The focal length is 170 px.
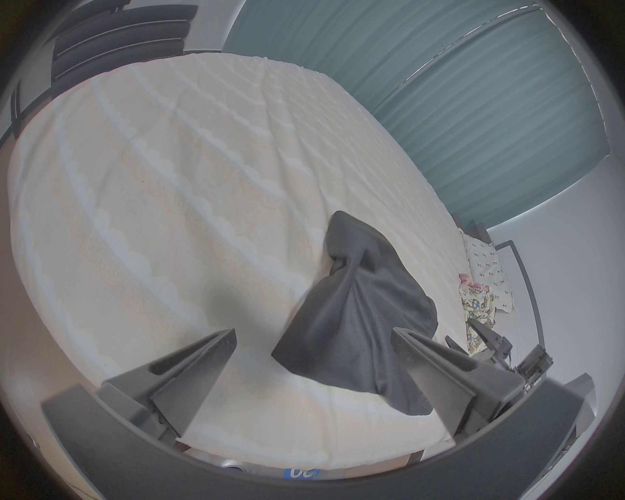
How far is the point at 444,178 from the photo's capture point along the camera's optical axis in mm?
1239

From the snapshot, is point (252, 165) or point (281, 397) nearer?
point (281, 397)

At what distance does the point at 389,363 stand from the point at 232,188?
26.6 centimetres

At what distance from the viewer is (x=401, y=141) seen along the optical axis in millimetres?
1190

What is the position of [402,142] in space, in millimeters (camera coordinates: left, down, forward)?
(-777, -925, 1190)

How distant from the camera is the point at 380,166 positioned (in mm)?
463

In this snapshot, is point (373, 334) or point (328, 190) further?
point (328, 190)

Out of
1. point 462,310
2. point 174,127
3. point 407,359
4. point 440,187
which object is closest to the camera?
point 407,359

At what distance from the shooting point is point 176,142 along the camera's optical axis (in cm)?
13.6

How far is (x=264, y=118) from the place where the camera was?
23.1 centimetres

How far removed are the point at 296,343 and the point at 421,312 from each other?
24.4 centimetres

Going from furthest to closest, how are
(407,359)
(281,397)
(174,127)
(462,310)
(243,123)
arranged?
(462,310), (243,123), (174,127), (281,397), (407,359)

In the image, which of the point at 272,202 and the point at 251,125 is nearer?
the point at 272,202

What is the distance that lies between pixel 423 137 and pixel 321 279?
63.50 inches

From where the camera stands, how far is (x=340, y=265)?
0.178 m

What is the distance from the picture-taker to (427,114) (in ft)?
3.086

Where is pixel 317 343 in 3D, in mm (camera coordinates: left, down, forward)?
(-5, 80, 133)

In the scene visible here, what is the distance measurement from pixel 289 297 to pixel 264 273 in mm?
32

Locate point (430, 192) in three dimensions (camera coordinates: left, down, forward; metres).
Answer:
(-0.750, -0.368, 0.905)

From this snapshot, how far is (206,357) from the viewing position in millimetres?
63

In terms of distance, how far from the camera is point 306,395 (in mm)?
125

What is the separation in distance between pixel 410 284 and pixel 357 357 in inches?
6.53
